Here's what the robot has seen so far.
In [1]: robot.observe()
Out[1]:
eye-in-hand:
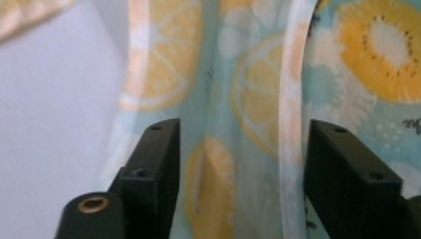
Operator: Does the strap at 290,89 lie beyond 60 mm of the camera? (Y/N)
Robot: Y
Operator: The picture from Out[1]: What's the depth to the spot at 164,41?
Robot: Looking through the camera, the spot at 164,41 is about 111 mm away.
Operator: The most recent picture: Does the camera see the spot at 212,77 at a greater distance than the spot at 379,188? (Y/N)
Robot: Y
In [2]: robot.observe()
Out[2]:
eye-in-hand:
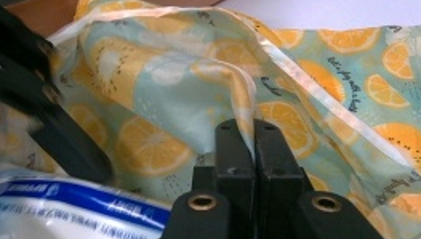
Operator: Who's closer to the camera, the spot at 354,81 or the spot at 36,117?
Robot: Looking at the spot at 354,81 and the spot at 36,117, the camera sits closer to the spot at 36,117.
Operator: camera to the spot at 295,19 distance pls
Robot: The range from the camera to the spot at 295,19 is 302 mm.
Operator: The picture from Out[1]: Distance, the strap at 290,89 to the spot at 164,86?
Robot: The vector from the strap at 290,89 to the spot at 164,86 has a length of 38 mm.
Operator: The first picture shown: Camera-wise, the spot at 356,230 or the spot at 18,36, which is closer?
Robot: Out of the spot at 356,230 and the spot at 18,36, closest to the camera is the spot at 356,230.
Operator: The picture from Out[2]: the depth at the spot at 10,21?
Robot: The spot at 10,21 is at a depth of 140 mm.
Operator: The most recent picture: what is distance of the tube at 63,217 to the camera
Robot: Judging by eye, the tube at 63,217 is 153 mm from the camera.
